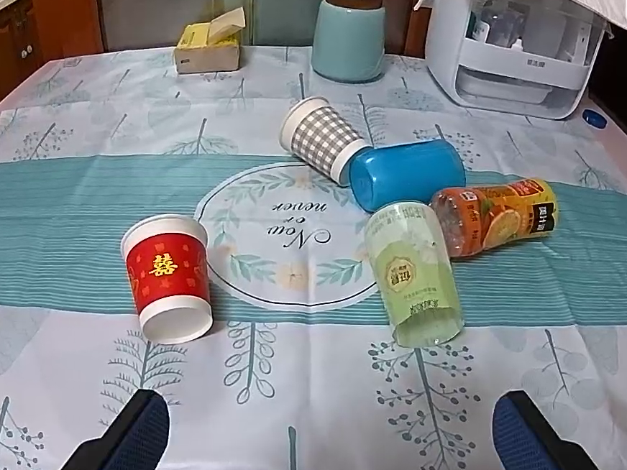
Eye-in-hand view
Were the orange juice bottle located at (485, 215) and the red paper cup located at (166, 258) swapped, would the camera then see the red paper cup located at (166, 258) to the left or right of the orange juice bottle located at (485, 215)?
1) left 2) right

2

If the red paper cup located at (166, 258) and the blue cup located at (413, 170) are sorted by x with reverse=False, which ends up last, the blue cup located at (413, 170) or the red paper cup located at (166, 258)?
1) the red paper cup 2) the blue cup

2

